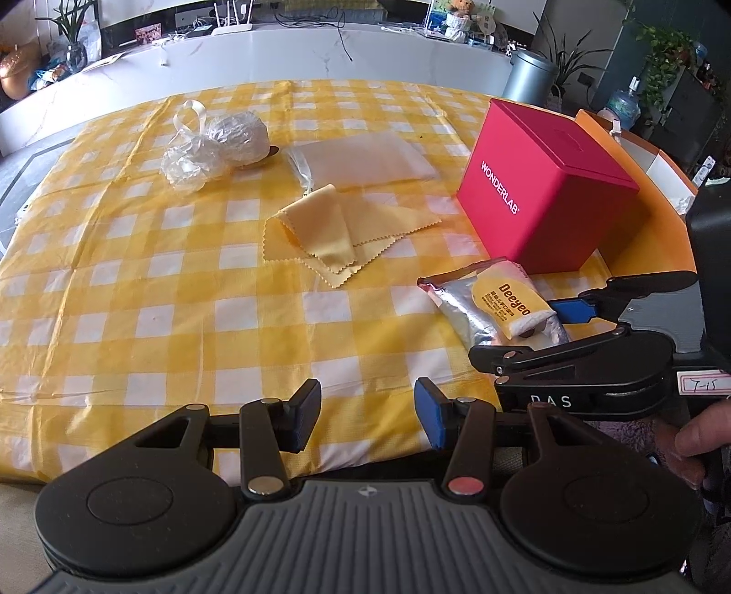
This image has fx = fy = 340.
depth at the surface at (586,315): 20.3 centimeters
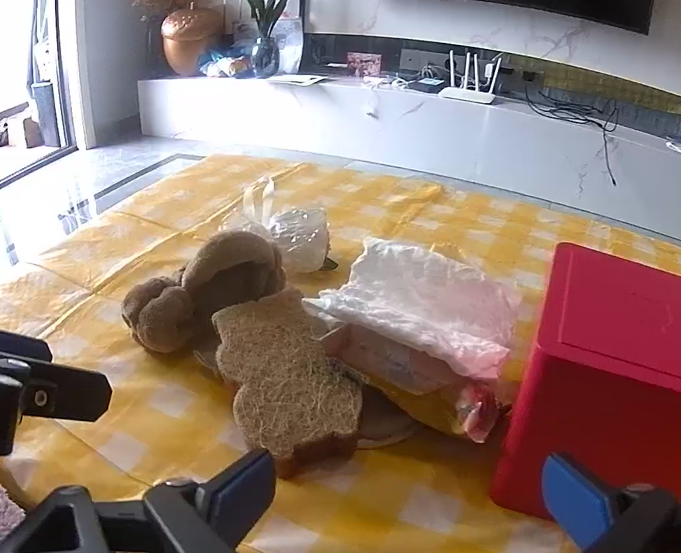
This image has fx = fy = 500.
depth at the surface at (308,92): 193.5 centimeters
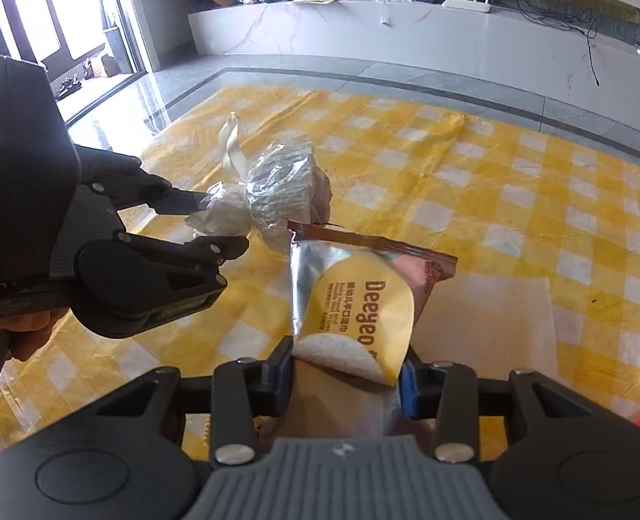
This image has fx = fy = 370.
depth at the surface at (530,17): 109.3 centimeters
